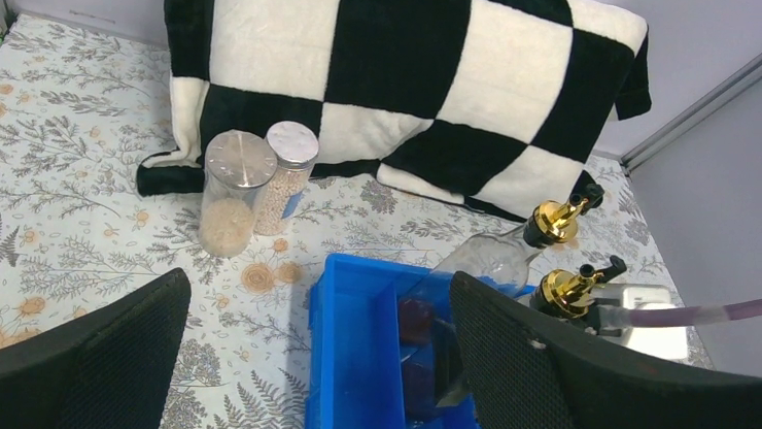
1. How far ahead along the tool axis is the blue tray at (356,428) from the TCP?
5.5 centimetres
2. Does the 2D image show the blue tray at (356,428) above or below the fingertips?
Below
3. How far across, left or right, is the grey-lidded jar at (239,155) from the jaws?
Left 8.3 centimetres
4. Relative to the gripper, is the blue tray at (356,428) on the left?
No
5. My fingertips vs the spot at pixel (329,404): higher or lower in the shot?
Higher
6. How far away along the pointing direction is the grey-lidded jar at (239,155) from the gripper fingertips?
24.3 centimetres
